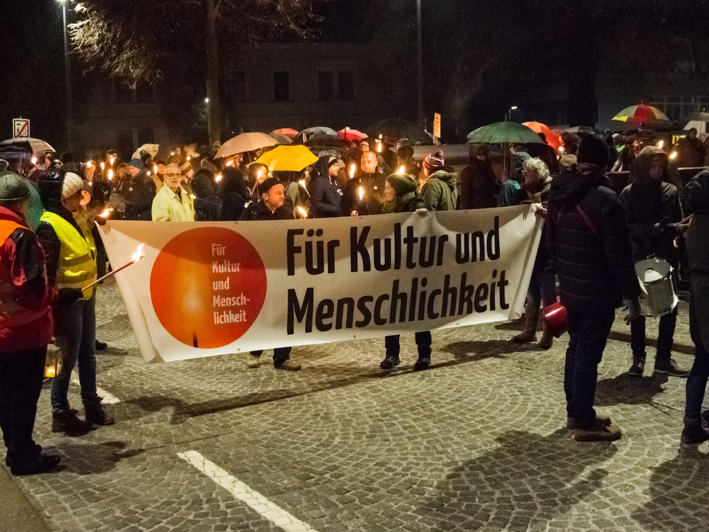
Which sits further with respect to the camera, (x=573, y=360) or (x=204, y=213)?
(x=204, y=213)

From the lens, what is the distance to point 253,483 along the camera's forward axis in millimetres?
5065

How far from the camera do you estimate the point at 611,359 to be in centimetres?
807

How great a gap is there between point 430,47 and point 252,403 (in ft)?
131

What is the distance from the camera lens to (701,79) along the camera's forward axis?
157 feet

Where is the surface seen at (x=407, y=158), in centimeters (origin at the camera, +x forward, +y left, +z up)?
(1104, -66, 134)

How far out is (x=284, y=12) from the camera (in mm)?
28946

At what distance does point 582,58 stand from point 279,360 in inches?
1269

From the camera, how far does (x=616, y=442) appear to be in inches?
225

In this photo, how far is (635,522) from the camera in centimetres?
441

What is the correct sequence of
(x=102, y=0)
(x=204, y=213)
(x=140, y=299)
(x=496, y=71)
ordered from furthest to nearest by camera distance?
(x=496, y=71)
(x=102, y=0)
(x=204, y=213)
(x=140, y=299)

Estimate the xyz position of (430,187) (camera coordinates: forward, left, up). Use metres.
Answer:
(8.53, -0.73, 0.76)

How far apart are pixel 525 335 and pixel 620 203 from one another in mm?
3375

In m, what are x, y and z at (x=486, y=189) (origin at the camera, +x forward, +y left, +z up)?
(9.92, -1.48, 0.85)

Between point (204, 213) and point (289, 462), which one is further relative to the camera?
point (204, 213)

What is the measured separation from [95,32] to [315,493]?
26.6 metres

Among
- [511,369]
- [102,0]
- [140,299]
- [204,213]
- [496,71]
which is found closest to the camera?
[140,299]

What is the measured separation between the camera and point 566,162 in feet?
22.9

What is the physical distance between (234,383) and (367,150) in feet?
22.7

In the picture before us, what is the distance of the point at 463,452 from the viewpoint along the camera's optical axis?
5537mm

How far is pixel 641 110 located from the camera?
19849mm

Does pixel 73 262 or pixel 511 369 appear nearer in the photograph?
pixel 73 262

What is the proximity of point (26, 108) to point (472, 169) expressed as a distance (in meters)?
39.9
